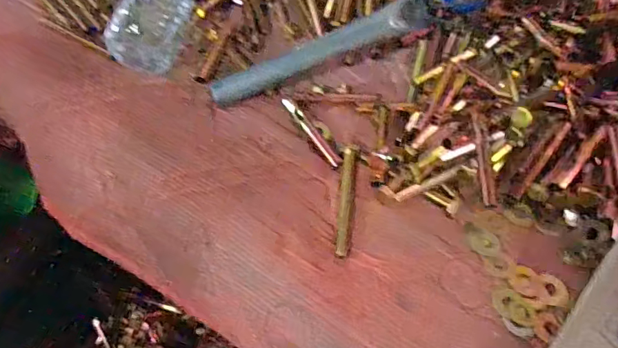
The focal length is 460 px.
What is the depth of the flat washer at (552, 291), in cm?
34.0
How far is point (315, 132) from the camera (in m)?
0.414
